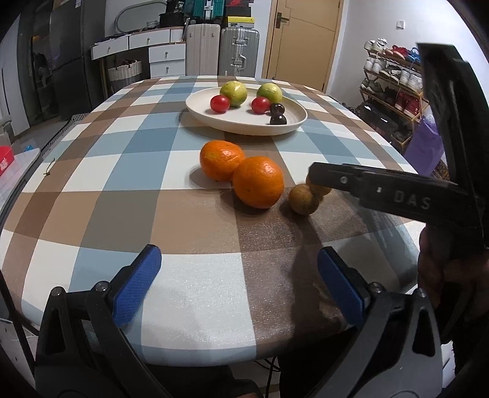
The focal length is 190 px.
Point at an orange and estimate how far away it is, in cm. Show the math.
Position in the image: (259, 177)
Edge pixels: (238, 167), (279, 197)
Span in the image = √((279 − 238)² + (197 − 167)²) = 51 px
Actual span ≈ 3.9 cm
Depth = focal length × actual span ÷ span in the image = 190 × 3.9 ÷ 51 = 14.5 cm
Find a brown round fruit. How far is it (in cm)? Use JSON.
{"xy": [303, 200], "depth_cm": 14.3}
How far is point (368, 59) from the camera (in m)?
1.05
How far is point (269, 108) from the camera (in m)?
0.30
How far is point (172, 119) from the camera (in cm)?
27.1
